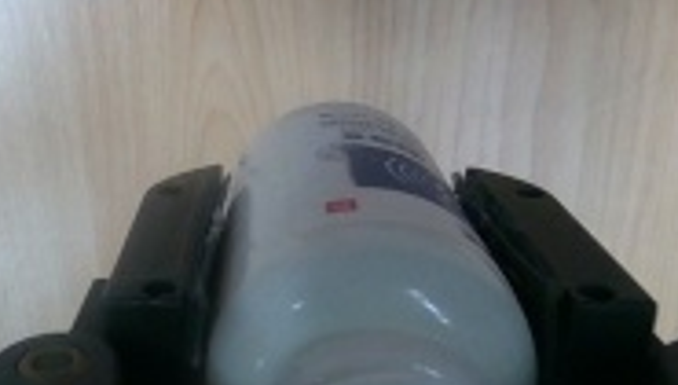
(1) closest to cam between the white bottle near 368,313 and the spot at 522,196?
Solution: white bottle near 368,313
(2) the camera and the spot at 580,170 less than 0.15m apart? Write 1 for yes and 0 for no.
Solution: 0
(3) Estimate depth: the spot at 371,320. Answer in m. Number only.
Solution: 0.073
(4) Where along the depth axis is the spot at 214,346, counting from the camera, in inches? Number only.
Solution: 3.0
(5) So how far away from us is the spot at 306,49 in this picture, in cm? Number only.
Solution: 26.3
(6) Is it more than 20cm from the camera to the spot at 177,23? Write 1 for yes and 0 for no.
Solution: 1
